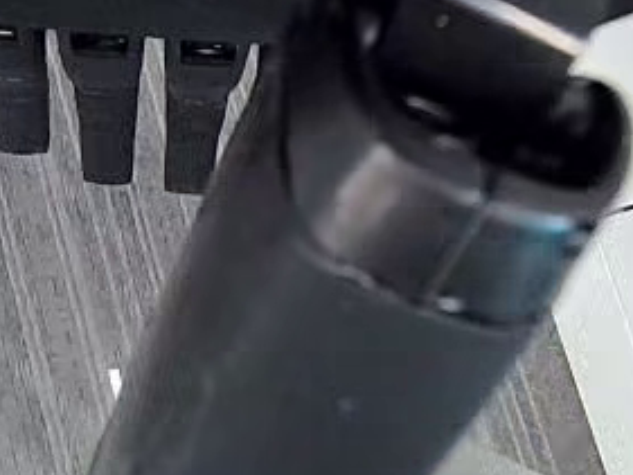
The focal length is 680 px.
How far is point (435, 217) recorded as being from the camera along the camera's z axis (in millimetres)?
50

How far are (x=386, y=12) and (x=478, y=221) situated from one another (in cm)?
1.7

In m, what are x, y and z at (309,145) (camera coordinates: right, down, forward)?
(-0.001, -0.007, 0.053)

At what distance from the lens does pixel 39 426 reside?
49.8 centimetres

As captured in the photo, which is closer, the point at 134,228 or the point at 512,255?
the point at 512,255

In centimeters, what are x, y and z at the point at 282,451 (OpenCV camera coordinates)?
(-0.3, 2.0, 6.4)

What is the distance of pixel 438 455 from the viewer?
6.4cm

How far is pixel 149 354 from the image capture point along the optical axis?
7.4 centimetres

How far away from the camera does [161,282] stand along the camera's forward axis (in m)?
0.53

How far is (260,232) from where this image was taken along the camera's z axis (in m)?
0.06

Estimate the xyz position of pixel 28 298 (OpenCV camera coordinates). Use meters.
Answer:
(-0.221, 0.047, 0.501)

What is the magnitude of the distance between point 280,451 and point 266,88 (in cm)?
3.3

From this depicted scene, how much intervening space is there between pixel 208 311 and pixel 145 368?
0.02m

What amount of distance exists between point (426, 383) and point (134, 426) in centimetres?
3.4

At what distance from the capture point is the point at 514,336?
0.186 ft

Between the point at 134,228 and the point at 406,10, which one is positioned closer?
the point at 406,10

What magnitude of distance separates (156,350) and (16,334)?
47.9 centimetres

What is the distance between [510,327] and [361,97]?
21mm

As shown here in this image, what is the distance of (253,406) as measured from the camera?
0.206ft

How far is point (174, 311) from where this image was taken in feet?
0.23

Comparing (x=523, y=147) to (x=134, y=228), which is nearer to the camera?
(x=523, y=147)
